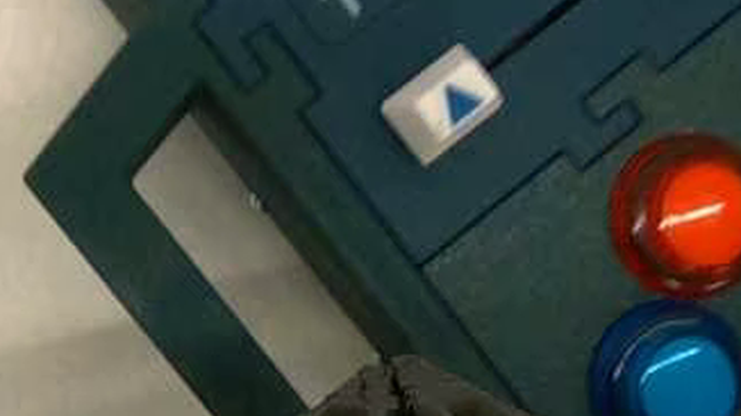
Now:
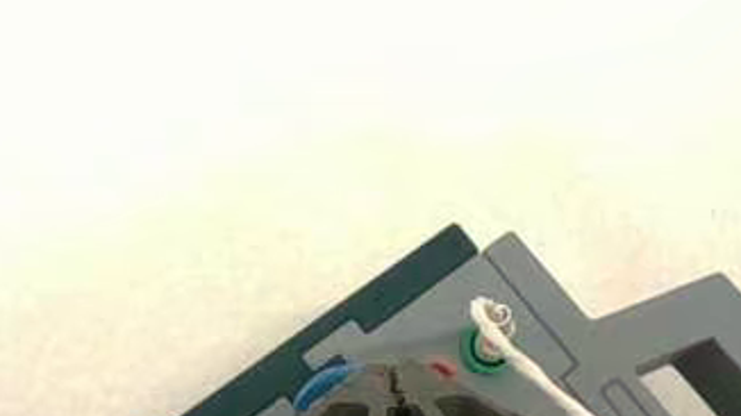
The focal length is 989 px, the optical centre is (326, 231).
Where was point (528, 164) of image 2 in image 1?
out of view
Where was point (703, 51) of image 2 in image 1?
out of view
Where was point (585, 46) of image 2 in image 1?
out of view
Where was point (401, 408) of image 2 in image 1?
on the gripper
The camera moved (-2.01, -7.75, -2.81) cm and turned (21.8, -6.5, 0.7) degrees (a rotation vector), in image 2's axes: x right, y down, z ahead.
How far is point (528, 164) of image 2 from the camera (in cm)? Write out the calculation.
Same point in image 1: out of view, so can't triangulate
Estimated depth ≈ 35.4 cm
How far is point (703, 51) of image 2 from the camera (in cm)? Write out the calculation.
Same point in image 1: out of view, so can't triangulate
Estimated depth ≈ 37.4 cm
